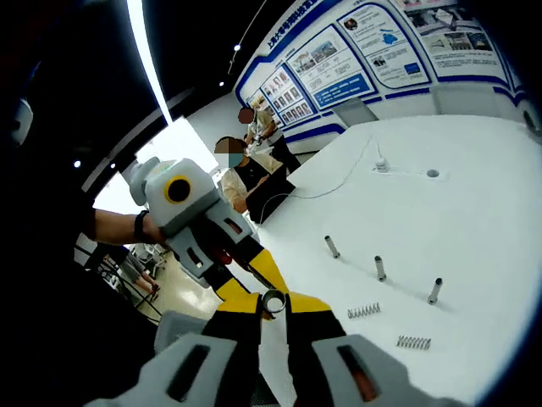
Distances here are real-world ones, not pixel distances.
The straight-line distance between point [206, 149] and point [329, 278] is 4.63 m.
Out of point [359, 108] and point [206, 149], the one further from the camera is point [206, 149].
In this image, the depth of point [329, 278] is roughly 0.32 m.
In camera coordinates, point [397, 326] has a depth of 0.17 m.
